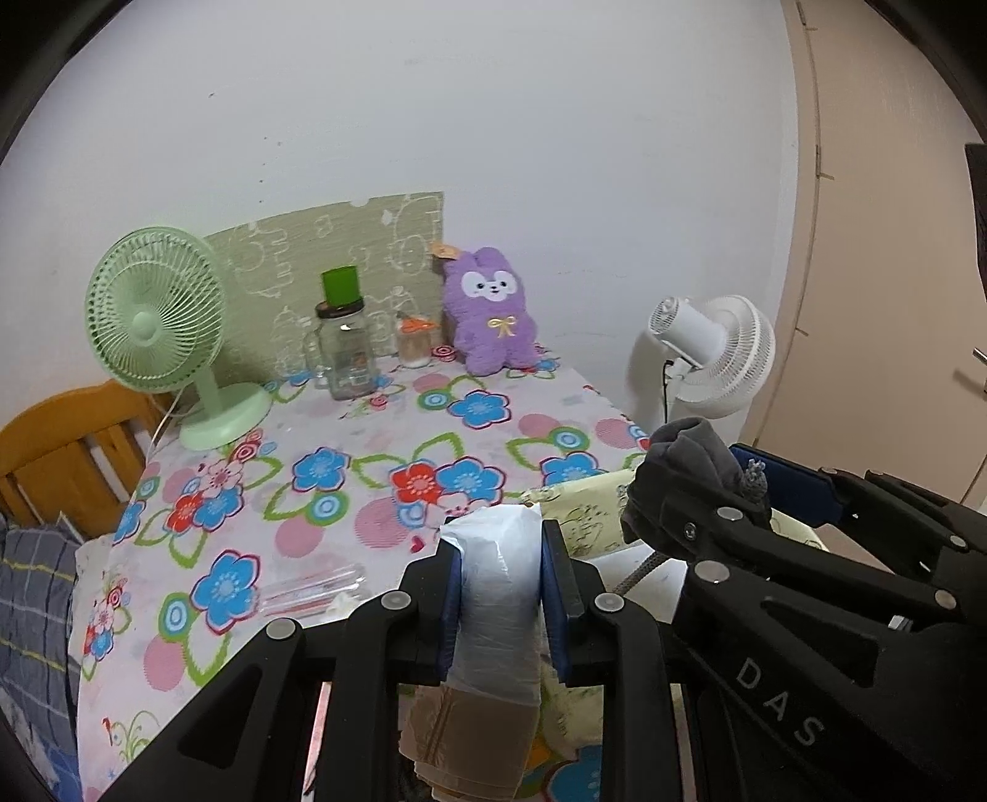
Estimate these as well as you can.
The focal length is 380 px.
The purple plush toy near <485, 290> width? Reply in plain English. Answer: 116 mm or so.
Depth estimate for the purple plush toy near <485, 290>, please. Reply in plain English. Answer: 562 mm from the camera.
